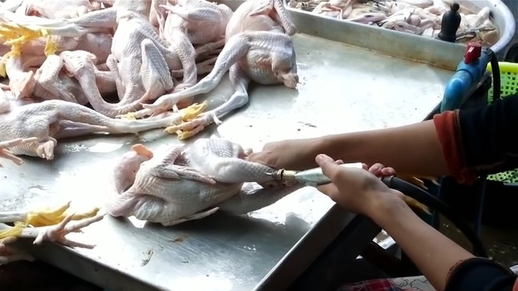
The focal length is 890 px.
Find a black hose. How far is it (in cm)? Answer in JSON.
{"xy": [439, 208], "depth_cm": 112.0}
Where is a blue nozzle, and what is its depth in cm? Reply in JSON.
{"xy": [463, 82], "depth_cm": 140.5}
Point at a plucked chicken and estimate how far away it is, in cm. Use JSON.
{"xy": [188, 182], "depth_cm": 123.4}
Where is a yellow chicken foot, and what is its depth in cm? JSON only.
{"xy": [51, 231], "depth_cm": 117.2}
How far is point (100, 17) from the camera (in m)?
1.611
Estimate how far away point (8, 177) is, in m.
1.363
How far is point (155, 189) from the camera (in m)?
1.235
